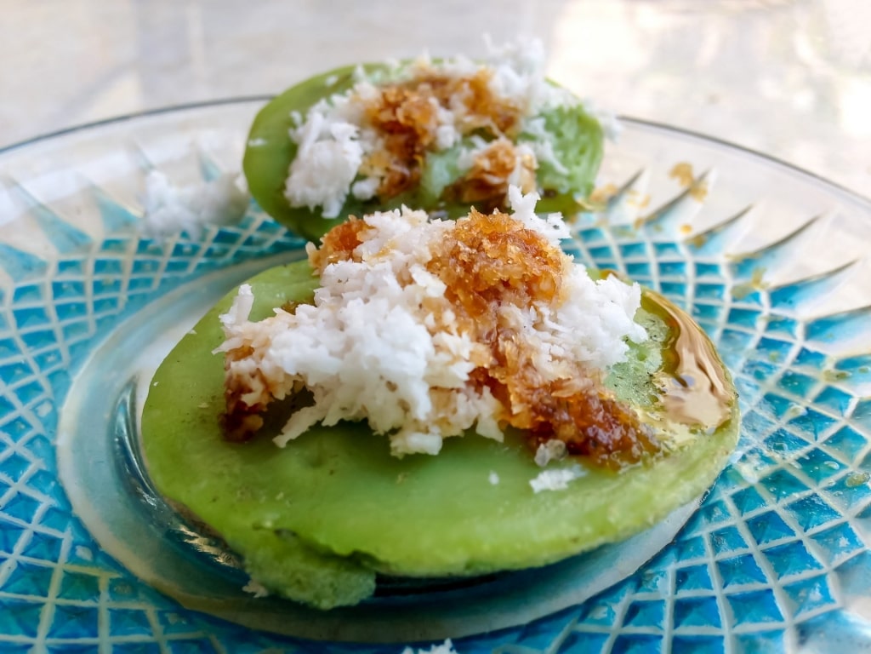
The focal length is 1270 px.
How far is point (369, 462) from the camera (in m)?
0.17
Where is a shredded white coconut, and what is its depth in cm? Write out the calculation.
Location: (411, 338)
Edges: (226, 363), (638, 303)
Span in the image = sqrt((638 - 226)^2 + (363 - 303)^2) = 416 px
Actual span: about 5.6 cm
Depth = focal length * actual span / span in the image = 1270 * 5.6 / 416 = 17.1 cm
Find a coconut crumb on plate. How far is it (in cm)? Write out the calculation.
Location: (191, 204)
Edges: (145, 210), (249, 196)
Span in the image = sqrt((249 - 145)^2 + (210 - 196)^2) = 105 px
Actual span: about 2.1 cm
Depth = focal length * actual span / span in the image = 1270 * 2.1 / 105 = 25.4 cm
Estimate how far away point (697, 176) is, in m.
0.26
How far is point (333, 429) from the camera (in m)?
0.17
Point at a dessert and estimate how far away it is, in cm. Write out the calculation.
Location: (434, 406)
Edges: (142, 433), (730, 380)
Span in the image = sqrt((730 - 142)^2 + (433 - 380)^2) = 590 px
Actual span: about 7.9 cm
Depth = focal length * actual span / span in the image = 1270 * 7.9 / 590 = 17.0 cm
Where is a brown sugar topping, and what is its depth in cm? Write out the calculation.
Location: (512, 371)
Edges: (458, 221), (605, 464)
Span in the image = sqrt((605 - 458)^2 + (464 - 221)^2) = 284 px
Actual span: about 3.8 cm
Depth = focal length * actual span / span in the image = 1270 * 3.8 / 284 = 17.0 cm
